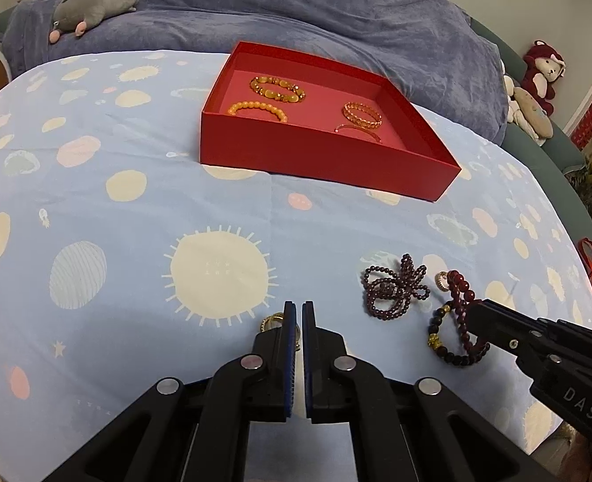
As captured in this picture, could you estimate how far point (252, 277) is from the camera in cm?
16.4

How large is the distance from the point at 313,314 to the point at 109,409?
0.117m

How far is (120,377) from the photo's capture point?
10.7 cm

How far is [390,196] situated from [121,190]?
0.235 meters

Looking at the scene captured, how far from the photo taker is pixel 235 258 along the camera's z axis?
169 mm

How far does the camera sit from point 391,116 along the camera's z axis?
35.4 cm

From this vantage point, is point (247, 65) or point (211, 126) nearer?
point (211, 126)

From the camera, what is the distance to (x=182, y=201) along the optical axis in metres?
0.182

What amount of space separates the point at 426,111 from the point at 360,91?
0.609ft

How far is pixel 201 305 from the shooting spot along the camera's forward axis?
0.474 ft

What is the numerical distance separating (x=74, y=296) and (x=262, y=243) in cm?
13.0

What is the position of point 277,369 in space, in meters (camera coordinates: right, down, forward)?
(-0.006, 0.040, 0.079)

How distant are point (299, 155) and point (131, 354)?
0.595 ft

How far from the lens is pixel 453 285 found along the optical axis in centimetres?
18.7

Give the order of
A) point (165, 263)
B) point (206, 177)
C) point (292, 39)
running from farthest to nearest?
point (292, 39) > point (206, 177) > point (165, 263)

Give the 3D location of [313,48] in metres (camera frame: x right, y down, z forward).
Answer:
(0.057, -0.624, 0.727)

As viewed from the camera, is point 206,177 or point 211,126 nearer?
point 211,126

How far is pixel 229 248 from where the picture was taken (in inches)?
6.74

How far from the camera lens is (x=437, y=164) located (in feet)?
0.721

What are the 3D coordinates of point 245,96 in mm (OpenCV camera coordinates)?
(-62, -176, 295)

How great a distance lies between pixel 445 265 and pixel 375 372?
0.179m

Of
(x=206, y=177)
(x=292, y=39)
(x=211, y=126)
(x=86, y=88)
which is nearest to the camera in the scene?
(x=211, y=126)

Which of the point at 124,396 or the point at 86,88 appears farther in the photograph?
the point at 86,88
